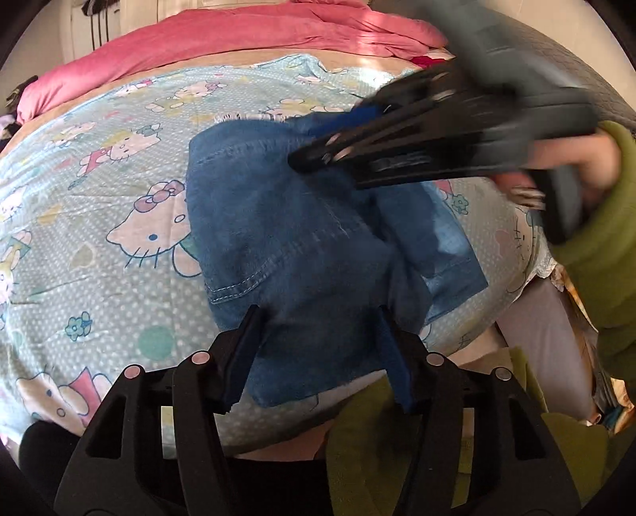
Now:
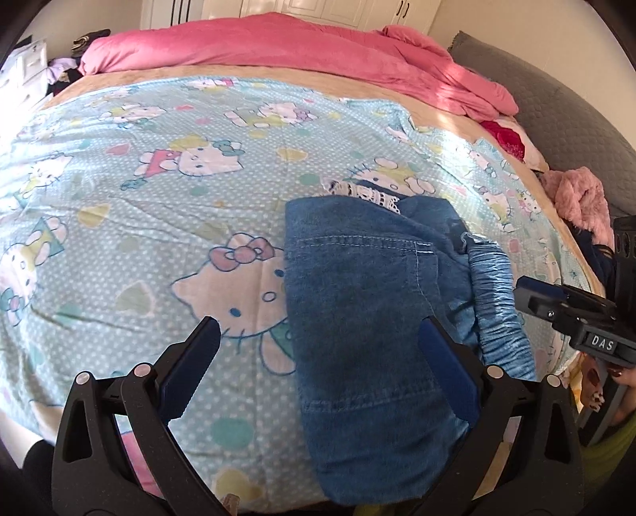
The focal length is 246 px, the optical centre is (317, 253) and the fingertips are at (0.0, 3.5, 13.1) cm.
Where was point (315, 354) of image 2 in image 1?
[211, 246]
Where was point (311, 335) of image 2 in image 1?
[207, 231]
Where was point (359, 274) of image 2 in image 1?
[246, 174]
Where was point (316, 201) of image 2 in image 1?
[207, 133]
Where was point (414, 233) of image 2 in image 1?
[299, 133]
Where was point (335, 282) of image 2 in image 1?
[224, 185]
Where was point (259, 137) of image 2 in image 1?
[175, 115]
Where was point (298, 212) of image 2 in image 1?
[194, 144]
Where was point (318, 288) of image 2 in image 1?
[210, 193]
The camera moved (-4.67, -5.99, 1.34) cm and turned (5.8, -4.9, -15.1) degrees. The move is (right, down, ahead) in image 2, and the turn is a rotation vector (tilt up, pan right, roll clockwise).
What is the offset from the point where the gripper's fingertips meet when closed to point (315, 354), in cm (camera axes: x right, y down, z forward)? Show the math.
Match in image 1: (211, 246)
Lens distortion: too large to triangulate
Depth: about 11.7 cm
Right of the camera: about -0.1 cm
Down from the camera: about 5.1 cm
Offset = (right, down, depth) - fingertips = (-0.1, 5.1, 11.7) - (0.0, 3.5, 13.1) = (-0.1, 1.6, -1.4) cm
Between the fingers? maybe
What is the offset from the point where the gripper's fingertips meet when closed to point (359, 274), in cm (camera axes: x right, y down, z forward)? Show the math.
Match in image 1: (246, 174)
Lens distortion: too large to triangulate
Depth: about 13.7 cm
Right of the camera = (x - centre x) * depth / focal length = (359 - 317) * 13.7 / 246 = 2.3 cm
Down from the camera = (y - centre y) * depth / focal length = (274 - 253) * 13.7 / 246 = 1.2 cm
Offset = (right, down, depth) - fingertips = (2.3, 1.2, 13.7) - (0.0, 3.5, 13.1) = (2.3, -2.3, 0.6) cm
Between the fingers? no
